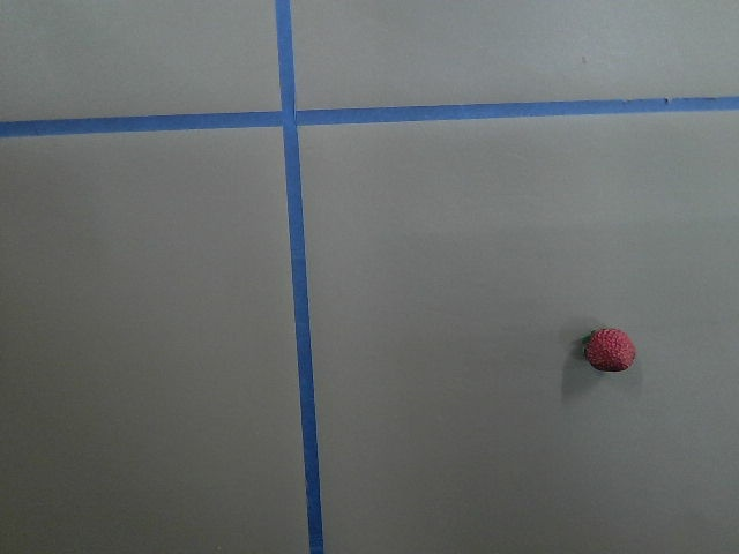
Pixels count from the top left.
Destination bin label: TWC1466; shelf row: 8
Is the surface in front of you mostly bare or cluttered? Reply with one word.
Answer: Bare
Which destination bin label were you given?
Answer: The destination bin label is TWC1466.
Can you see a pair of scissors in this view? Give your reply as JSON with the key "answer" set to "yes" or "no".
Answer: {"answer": "no"}
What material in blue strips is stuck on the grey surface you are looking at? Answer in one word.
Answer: Tape
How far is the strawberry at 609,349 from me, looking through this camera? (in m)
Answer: 0.358 meters
